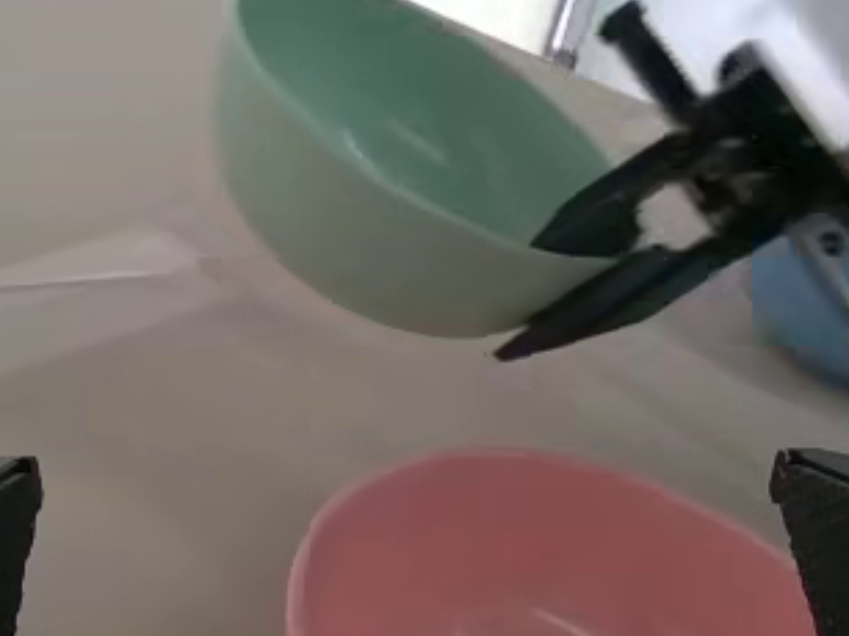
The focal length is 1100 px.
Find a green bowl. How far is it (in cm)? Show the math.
Location: (410, 225)
Opposite edges: (225, 38), (564, 292)
Size in pixels = √((564 - 225)² + (292 - 38)²) = 424 px
True size ≈ 10.8 cm
Depth = focal length · true size / size in pixels = 1100 · 10.8 / 424 = 28.0 cm
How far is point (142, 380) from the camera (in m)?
0.354
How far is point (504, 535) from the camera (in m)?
0.275
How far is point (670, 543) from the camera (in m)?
0.266
